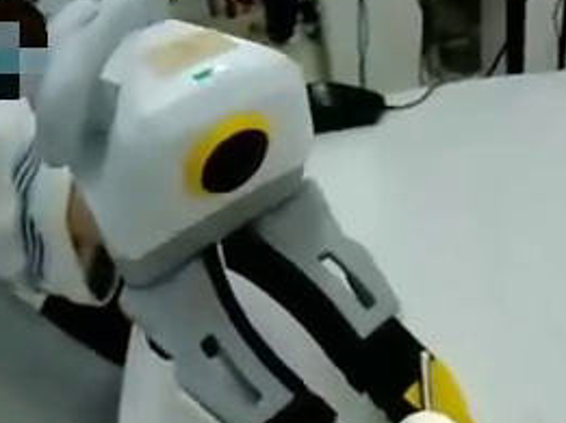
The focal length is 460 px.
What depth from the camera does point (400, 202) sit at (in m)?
0.302

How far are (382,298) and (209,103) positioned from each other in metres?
0.093

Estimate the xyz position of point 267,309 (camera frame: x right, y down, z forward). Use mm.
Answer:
(-10, 54, 254)

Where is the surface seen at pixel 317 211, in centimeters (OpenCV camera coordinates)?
(1.3, 0.0, 17.1)

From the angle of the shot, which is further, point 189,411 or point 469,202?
point 469,202

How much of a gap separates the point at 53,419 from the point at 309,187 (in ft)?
0.584

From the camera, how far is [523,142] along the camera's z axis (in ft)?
1.080

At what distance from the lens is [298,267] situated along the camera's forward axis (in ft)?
0.523

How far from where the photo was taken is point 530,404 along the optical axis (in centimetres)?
16.3

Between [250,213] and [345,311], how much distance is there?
47 mm

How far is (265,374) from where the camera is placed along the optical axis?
138mm

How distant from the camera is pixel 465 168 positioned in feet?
1.040

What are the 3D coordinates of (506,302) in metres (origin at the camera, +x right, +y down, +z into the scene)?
(0.112, 0.046, 0.211)

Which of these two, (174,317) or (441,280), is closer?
(174,317)

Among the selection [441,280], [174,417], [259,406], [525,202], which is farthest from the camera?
[525,202]

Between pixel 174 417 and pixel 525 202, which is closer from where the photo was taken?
pixel 174 417

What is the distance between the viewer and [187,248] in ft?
0.449

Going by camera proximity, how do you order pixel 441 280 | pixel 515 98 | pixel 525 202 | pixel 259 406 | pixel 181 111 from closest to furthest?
pixel 181 111 → pixel 259 406 → pixel 441 280 → pixel 525 202 → pixel 515 98

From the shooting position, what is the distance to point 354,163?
0.355m

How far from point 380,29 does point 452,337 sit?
1824mm

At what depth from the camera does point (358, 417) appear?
0.185 meters

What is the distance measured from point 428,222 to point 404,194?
36 mm

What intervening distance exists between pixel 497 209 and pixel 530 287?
7.1cm
